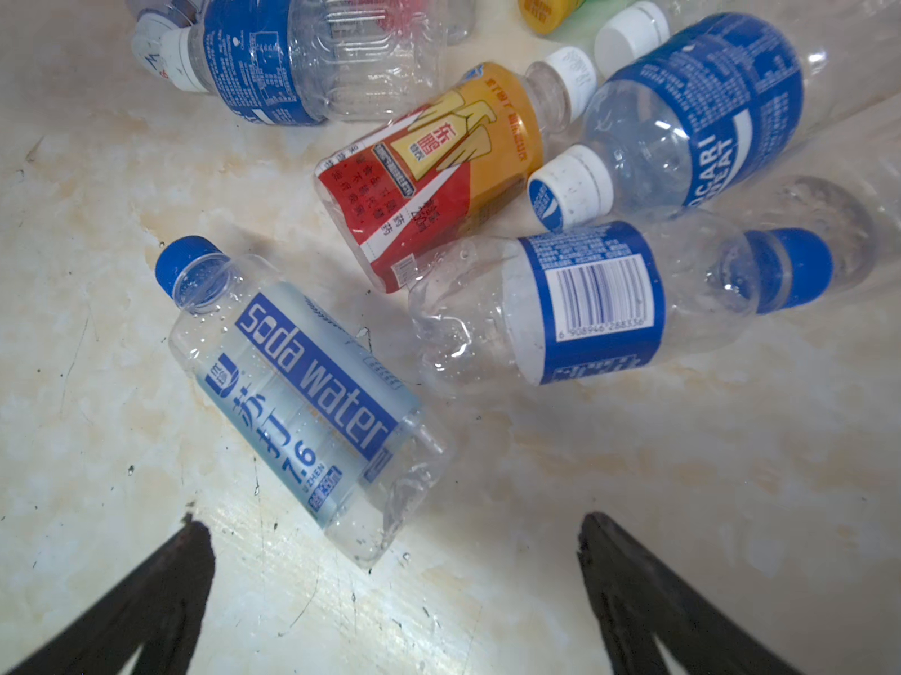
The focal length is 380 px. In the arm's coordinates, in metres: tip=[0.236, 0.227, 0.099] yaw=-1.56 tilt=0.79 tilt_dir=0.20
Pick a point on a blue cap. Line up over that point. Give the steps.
Blue cap: pixel (792, 254)
Going straight down, the gripper lands at: (427, 493)
Error right in the image ≈ 0.143 m
Error up in the image ≈ 0.082 m
Image right, in the arm's axes = (cos(yaw), sin(yaw)) = (cos(-1.56), sin(-1.56)) = (0.011, -1.000)
Image up, in the arm's axes = (-sin(yaw), cos(yaw)) = (1.000, 0.011)
Move = error right × image right + error up × image up = 0.143 × (0.011, -1.000) + 0.082 × (1.000, 0.011) = (0.084, -0.142) m
New position = tip + move = (0.236, 0.227) + (0.084, -0.142) = (0.320, 0.085) m
Length of the move = √(0.084² + (-0.142)²) = 0.165 m
Lined up before moving (within 0.02 m)? 0.165 ≥ 0.02, so no
